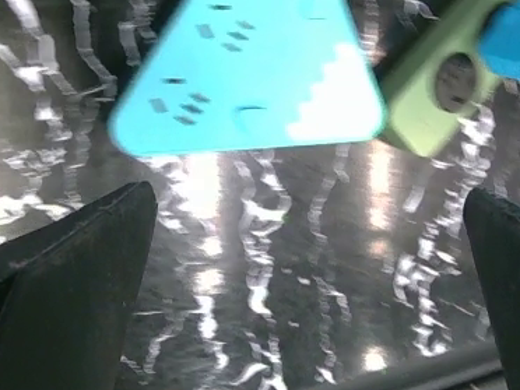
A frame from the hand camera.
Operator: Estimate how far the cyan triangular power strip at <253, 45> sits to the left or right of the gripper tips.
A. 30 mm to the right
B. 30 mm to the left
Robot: B
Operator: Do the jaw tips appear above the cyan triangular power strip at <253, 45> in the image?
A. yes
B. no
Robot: B
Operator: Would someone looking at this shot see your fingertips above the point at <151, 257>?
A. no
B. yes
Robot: B
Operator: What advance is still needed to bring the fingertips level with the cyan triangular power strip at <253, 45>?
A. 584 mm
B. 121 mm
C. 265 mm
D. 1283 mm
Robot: B
